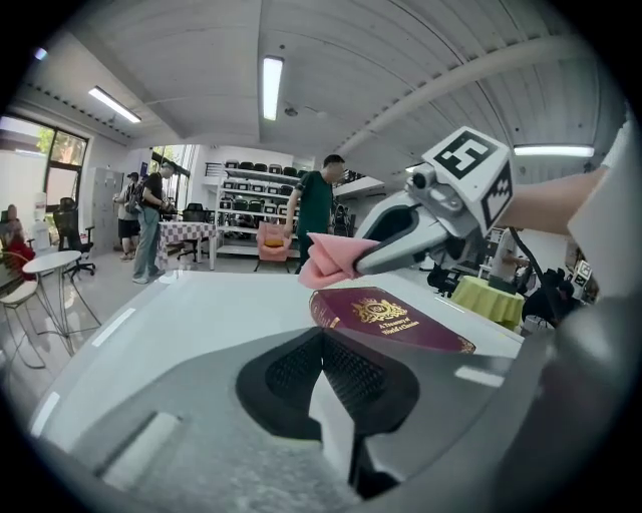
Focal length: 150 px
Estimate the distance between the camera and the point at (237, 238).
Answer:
3.90 m
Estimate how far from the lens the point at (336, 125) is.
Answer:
2.45 m
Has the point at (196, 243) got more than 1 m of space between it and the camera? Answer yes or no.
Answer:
yes
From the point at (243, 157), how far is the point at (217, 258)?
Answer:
4.98 m
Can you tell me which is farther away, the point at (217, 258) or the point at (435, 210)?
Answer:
the point at (217, 258)
